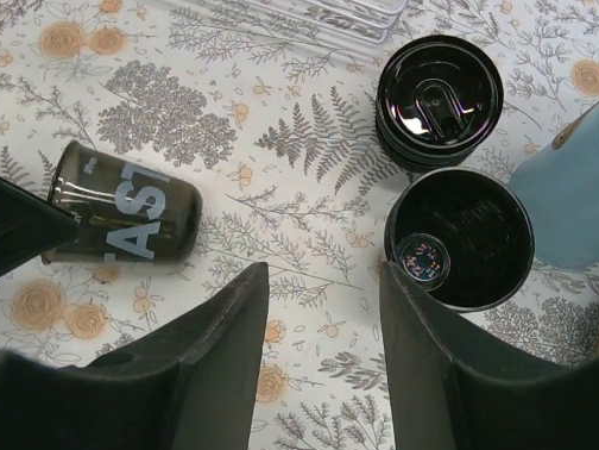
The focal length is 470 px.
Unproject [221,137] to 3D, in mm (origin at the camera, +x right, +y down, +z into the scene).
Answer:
(-67, -76, 410)

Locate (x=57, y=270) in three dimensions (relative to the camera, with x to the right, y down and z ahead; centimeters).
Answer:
(-19.2, 3.6, 38.2)

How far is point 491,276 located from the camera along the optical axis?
0.988 feet

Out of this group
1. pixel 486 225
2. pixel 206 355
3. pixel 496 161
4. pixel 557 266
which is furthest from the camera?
pixel 496 161

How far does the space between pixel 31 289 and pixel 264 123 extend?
23.1 centimetres

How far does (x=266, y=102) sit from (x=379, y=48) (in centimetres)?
12.0

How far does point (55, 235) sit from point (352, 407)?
9.46 inches

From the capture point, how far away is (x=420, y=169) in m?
0.381

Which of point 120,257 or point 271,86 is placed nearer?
point 120,257

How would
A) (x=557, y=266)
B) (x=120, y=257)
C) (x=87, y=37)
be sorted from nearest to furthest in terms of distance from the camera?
(x=120, y=257) < (x=557, y=266) < (x=87, y=37)

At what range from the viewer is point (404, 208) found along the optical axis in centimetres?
30.5

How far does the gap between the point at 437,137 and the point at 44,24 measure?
371mm

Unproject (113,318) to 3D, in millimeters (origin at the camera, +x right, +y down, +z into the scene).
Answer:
(-145, 73, 374)

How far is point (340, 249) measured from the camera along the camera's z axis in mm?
386

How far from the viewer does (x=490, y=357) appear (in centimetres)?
7.4

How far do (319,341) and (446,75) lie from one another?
0.226 m

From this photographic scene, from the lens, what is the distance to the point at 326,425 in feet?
1.163

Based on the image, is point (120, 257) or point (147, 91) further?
point (147, 91)

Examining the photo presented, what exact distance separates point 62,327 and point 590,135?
0.400 m

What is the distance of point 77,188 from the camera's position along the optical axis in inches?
12.05

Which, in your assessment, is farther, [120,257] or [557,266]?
[557,266]

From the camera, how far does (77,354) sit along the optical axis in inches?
14.46

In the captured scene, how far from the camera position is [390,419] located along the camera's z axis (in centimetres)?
35.5
